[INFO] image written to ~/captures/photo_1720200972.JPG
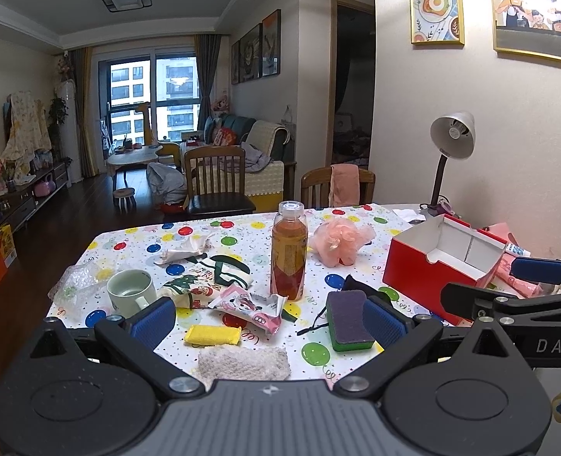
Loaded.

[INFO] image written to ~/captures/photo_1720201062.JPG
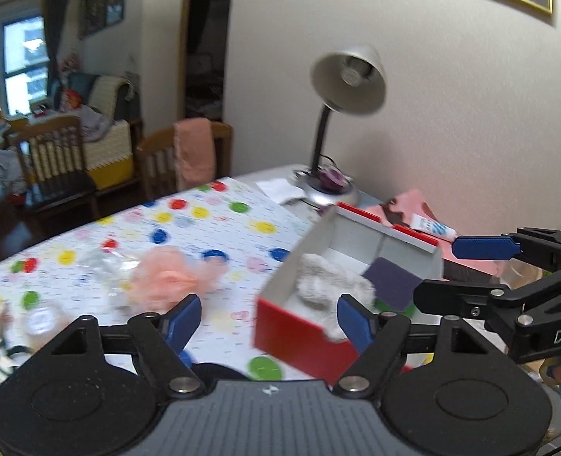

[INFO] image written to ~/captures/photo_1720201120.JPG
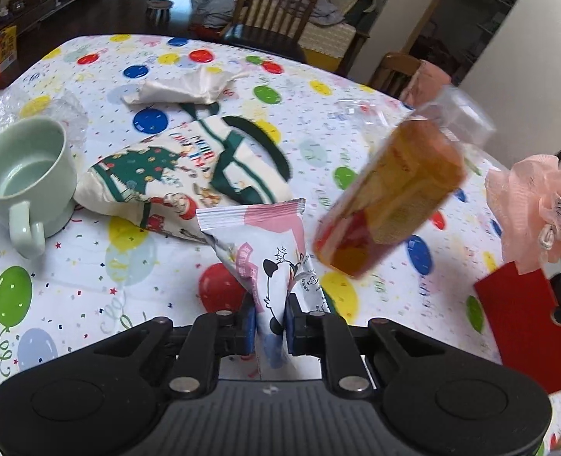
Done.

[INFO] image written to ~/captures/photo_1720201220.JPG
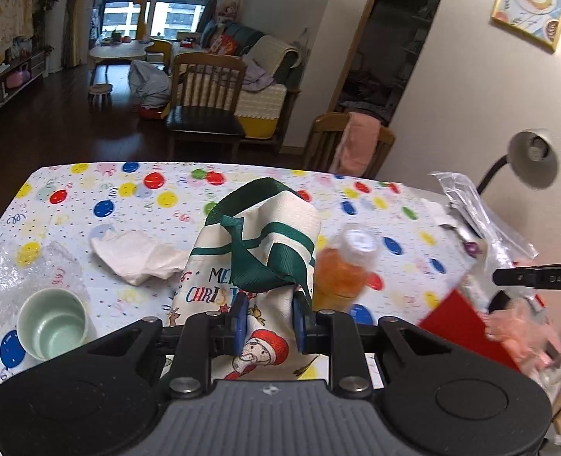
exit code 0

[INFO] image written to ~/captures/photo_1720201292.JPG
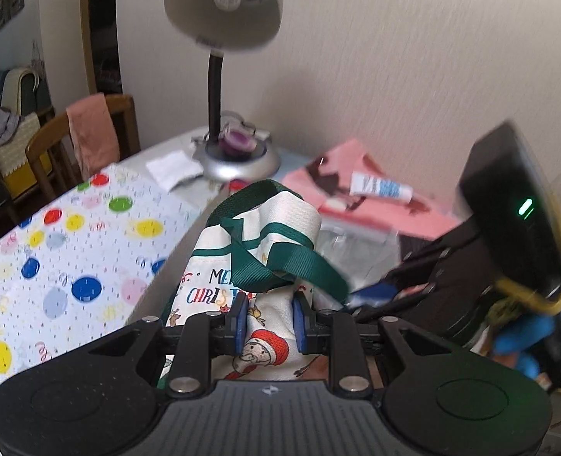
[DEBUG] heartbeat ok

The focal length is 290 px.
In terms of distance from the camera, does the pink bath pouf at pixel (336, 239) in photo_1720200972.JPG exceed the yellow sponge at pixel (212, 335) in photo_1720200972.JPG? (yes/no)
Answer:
yes
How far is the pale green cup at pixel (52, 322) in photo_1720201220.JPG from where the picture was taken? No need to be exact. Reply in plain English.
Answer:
About 24 cm.
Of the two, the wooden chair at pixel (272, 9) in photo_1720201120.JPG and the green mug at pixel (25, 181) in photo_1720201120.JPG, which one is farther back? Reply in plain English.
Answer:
The wooden chair sits farther back.
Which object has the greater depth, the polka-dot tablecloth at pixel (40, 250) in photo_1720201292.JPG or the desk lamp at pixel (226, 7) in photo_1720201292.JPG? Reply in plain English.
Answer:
The polka-dot tablecloth is deeper.
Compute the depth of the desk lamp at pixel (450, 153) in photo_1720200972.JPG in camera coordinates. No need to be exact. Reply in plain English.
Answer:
Roughly 71 cm.
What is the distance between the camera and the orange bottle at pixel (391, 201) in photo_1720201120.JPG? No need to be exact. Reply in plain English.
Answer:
About 19 cm.
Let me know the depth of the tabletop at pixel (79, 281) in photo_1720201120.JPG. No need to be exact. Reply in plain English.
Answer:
Roughly 18 cm.
